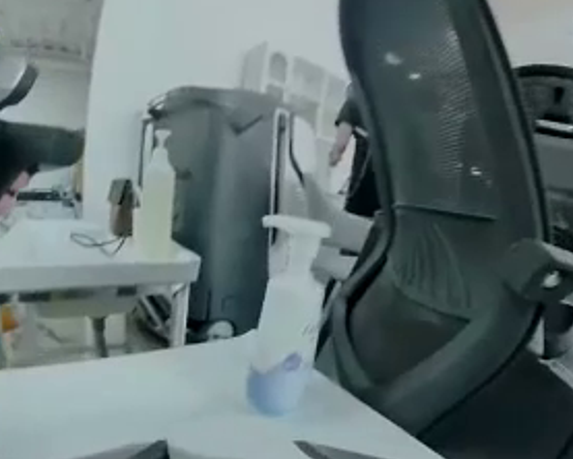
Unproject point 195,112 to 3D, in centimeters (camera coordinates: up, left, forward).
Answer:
(45.2, 33.1, 114.9)

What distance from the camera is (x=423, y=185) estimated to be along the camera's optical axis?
0.380 metres

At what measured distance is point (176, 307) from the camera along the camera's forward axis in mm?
687

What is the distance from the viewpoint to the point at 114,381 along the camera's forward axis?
0.242 meters

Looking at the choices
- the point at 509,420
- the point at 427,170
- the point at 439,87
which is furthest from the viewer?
the point at 427,170

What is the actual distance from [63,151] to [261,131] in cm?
108.3

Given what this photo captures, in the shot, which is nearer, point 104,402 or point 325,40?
point 104,402

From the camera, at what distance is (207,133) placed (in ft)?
3.689

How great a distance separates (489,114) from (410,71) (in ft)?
0.459

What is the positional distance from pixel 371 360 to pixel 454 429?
0.507 feet

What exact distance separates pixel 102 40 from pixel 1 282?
4.293 ft

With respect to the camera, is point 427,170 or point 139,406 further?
point 427,170

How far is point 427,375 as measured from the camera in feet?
0.825

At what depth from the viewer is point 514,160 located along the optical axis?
0.211m

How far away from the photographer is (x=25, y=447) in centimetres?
14.0

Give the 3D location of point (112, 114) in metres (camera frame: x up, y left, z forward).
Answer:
(0.563, 0.776, 1.306)

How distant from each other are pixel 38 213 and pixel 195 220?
3.095 ft

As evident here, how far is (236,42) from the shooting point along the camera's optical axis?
237.7 centimetres

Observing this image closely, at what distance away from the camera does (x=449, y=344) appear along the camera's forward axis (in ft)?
0.845

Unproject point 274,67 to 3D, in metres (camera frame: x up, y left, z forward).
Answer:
(1.330, 0.073, 2.506)

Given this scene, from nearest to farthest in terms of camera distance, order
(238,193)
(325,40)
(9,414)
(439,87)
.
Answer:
1. (9,414)
2. (439,87)
3. (238,193)
4. (325,40)

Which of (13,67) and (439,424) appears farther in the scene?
(439,424)

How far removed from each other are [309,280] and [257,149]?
103.8cm
